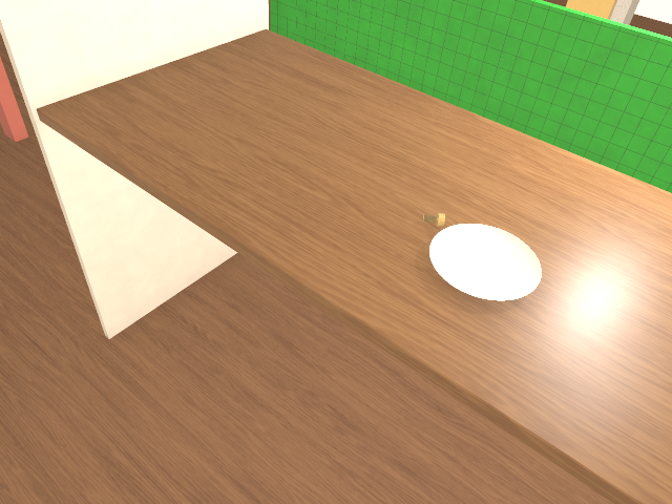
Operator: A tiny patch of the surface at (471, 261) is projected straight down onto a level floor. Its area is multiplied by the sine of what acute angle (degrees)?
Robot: ~90 degrees
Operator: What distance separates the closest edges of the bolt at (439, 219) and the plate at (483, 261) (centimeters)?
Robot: ~2 centimetres
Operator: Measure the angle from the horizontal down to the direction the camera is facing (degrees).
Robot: ~43 degrees
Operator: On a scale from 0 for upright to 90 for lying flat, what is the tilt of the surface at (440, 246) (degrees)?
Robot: ~58 degrees
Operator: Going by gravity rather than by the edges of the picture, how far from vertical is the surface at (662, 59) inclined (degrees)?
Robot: ~0 degrees
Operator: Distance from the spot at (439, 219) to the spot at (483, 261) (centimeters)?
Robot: ~11 centimetres
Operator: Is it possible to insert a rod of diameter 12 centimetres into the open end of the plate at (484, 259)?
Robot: yes
